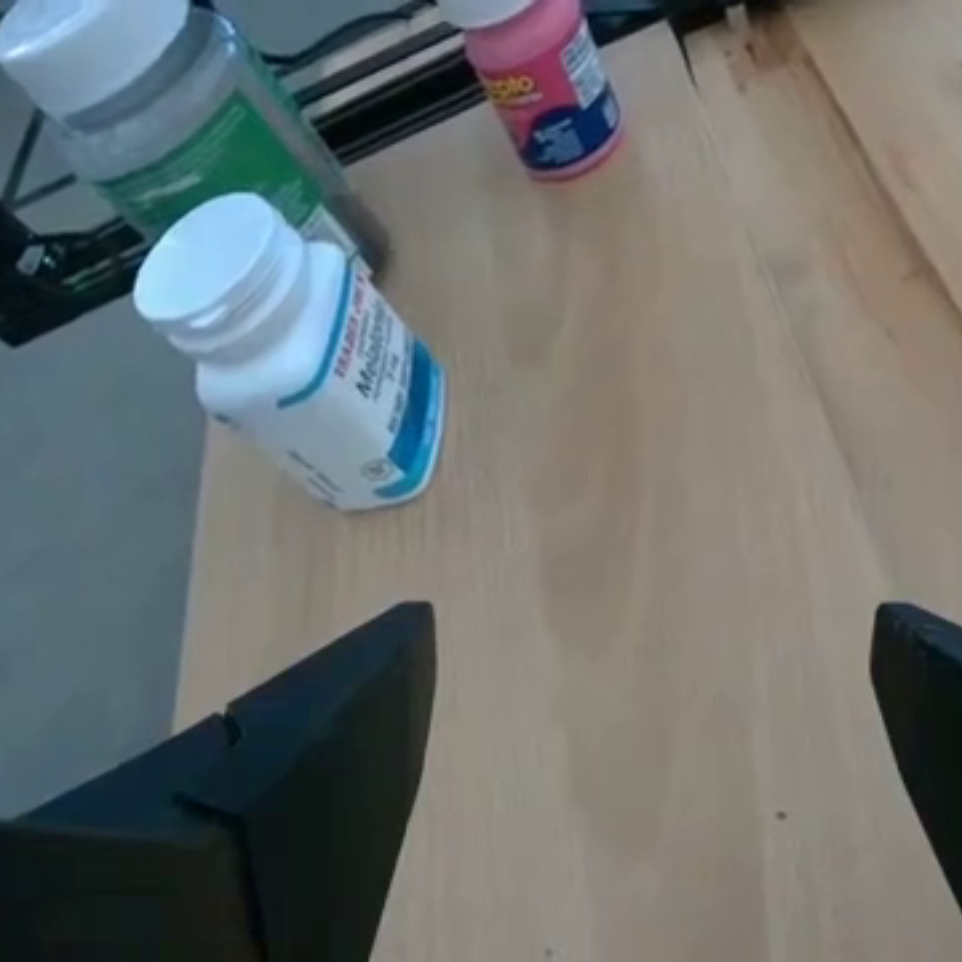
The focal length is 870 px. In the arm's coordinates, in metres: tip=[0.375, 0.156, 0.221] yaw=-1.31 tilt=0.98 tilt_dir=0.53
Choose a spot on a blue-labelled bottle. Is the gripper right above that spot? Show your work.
Blue-labelled bottle: pixel (292, 348)
Where the gripper would land: (786, 784)
Gap right in the picture ≈ -0.093 m
Gap up in the picture ≈ 0.094 m
Picture right, in the arm's axes = (cos(yaw), sin(yaw)) = (cos(-1.31), sin(-1.31)) = (0.258, -0.966)
Picture up, in the arm's axes = (-sin(yaw), cos(yaw)) = (0.966, 0.258)
Move = gap right · picture right + gap up · picture up = -0.093 · (0.258, -0.966) + 0.094 · (0.966, 0.258) = (0.067, 0.114) m
Target = tip + move = (0.375, 0.156) + (0.067, 0.114) = (0.442, 0.270) m
Length of the move = √(0.067² + 0.114²) = 0.132 m
Lined up (within 0.02 m)? 0.132 ≥ 0.02, so no
